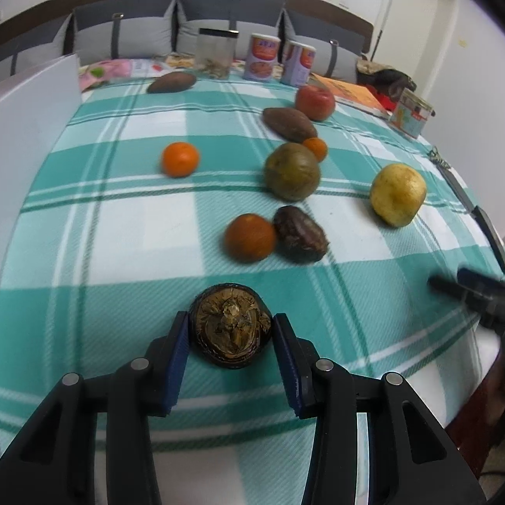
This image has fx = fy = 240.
[INFO] the dark brown round fruit seen at (230,325) est. width (cm): 3.9
[INFO] the tin or the yellow pear nearer camera: yellow pear
[INFO] nearest pick (the tangerine, the orange book): tangerine
[INFO] depth of the red apple (cm): 29.7
[INFO] foreground pick, the dark brown round fruit seen at (230,325) vs the jar: dark brown round fruit
[INFO] distance from the dark brown round fruit seen at (230,325) to the dark oval fruit seen at (300,233) (cm): 7.4
